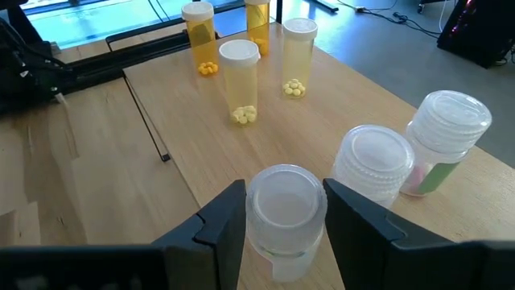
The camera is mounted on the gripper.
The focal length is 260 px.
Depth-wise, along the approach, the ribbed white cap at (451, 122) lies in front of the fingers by 3 cm.
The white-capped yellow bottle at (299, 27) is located 13 cm from the end effector's fingertips.
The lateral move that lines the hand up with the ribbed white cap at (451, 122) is 9 cm to the right.
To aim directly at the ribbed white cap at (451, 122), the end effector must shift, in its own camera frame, up.
